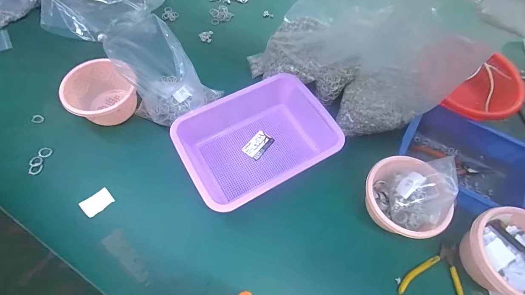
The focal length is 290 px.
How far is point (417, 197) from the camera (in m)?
0.48
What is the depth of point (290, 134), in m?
0.57
